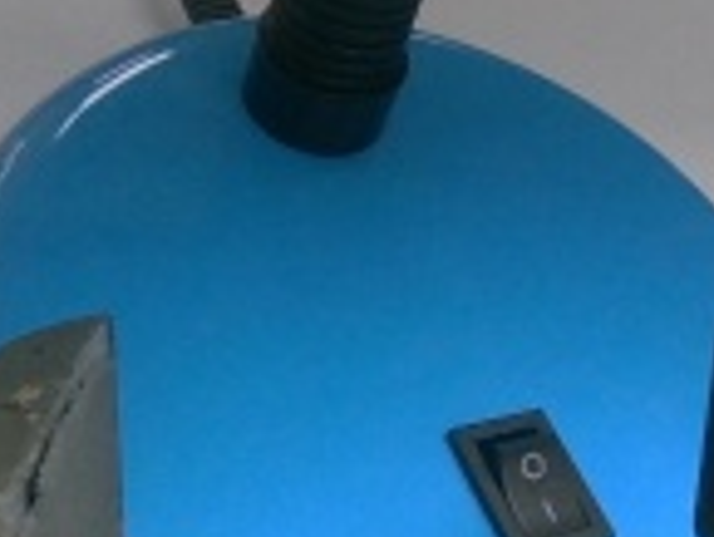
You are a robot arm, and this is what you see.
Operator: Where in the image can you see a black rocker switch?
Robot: (x=529, y=485)
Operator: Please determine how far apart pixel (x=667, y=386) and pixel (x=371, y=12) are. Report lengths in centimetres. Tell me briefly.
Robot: Estimated: 7.0 cm.
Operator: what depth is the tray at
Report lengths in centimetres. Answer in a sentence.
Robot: I can't see the tray here.
